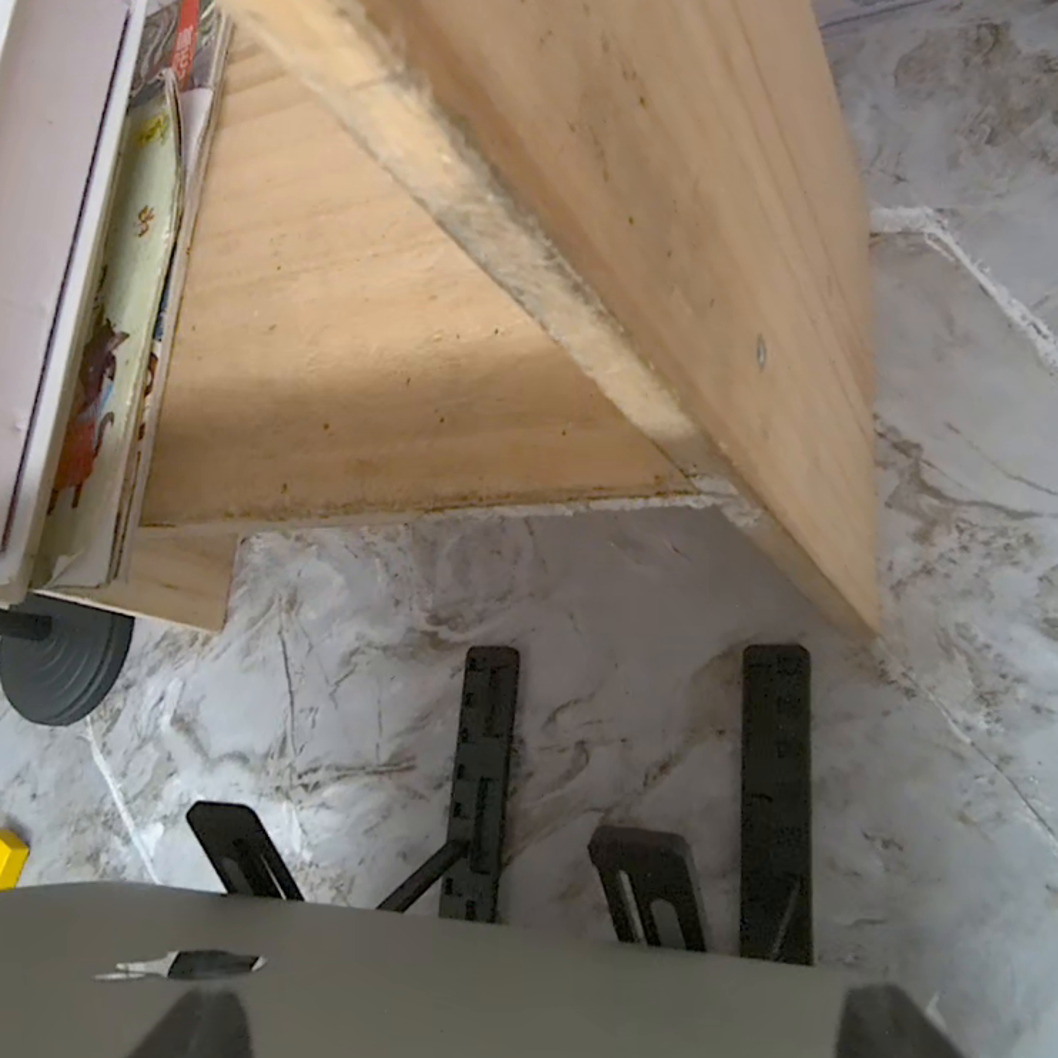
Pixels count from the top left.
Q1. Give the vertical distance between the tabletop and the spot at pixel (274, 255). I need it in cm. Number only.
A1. 21.4

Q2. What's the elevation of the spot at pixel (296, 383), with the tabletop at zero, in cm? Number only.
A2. 21.4

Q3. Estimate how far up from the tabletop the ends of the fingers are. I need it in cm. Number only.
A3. 34.2

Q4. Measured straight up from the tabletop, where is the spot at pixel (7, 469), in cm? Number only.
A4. 25.1

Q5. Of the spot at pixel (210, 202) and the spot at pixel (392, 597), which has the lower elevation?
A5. spot at pixel (392, 597)

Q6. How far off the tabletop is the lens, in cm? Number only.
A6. 43.8

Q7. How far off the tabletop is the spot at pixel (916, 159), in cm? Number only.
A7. 0.0

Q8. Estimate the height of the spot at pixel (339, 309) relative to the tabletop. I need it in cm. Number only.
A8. 21.3

